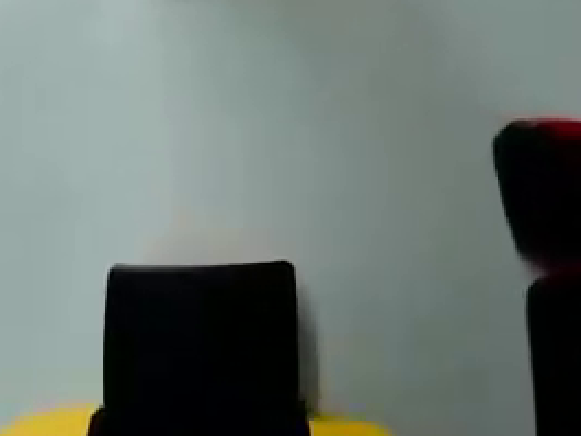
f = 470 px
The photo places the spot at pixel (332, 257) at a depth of 14.6 cm.
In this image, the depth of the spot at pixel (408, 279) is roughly 14.6 cm.
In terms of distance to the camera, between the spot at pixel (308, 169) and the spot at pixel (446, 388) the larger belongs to the spot at pixel (308, 169).
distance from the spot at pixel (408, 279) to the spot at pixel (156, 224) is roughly 8.3 cm
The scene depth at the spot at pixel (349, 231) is 15.0 cm.
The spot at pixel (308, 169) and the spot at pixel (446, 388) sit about 8.5 cm from each other.
